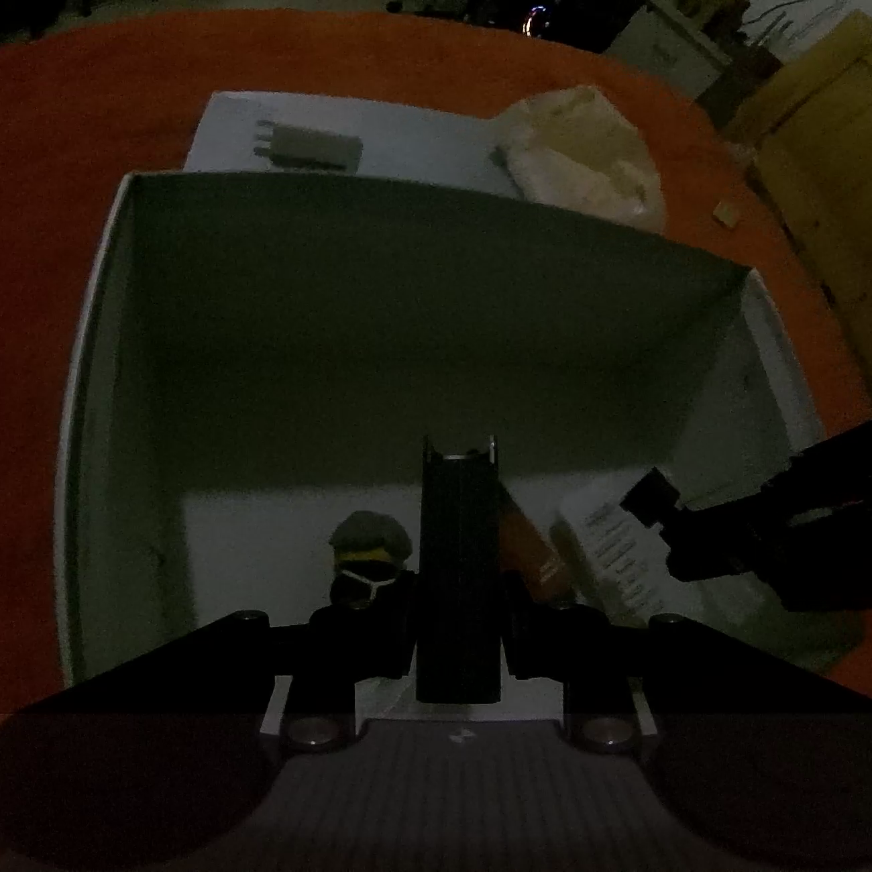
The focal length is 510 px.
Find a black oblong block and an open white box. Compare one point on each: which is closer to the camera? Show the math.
Black oblong block: at (461, 522), depth ≈ 14.6 cm
Open white box: at (90, 376), depth ≈ 12.4 cm
Comparison: 12.4 < 14.6
Closer to the camera: open white box
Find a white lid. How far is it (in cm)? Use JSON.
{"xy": [414, 146], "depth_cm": 35.2}
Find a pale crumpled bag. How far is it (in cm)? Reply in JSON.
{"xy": [581, 162], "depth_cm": 32.3}
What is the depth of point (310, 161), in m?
0.306
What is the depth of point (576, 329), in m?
0.313
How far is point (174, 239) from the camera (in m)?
0.178
